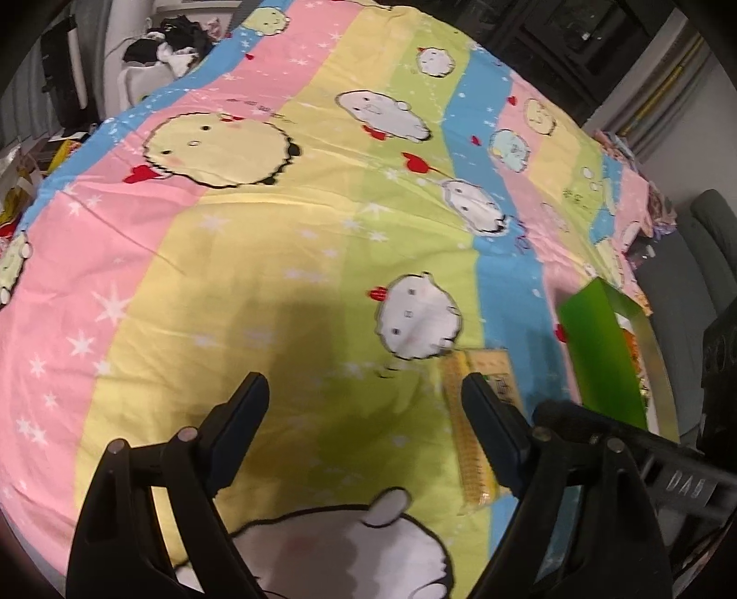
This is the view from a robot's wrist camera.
From where the picture was taken, the green box at (599, 360) is about 20.8 cm away.
Measured from the camera, the spot at (245, 345) is 13.9 cm away.
The Euclidean distance from the spot at (473, 135) to the green box at (599, 360) measures 46.5 cm.
The distance separating the spot at (245, 345) and the spot at (385, 494) is roughly 10.5 cm.
Seen from the camera, the spot at (385, 494) lies at a depth of 11.7 cm.
Along the camera's viewing axis, the spot at (495, 416) is 8.1 cm out.
Comparing the spot at (327, 275) with the spot at (473, 135), the object at greater depth is the spot at (473, 135).
Seen from the camera, the spot at (241, 199) lies at a depth of 18.2 cm.
